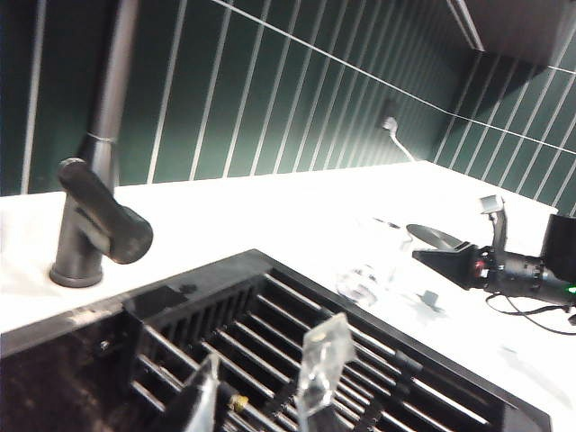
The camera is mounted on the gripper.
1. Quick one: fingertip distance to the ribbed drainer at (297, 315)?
0.43 m.
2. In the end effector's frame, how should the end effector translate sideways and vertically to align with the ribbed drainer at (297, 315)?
Right: 0.01 m, down: 0.28 m.
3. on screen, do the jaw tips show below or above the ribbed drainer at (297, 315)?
Below.
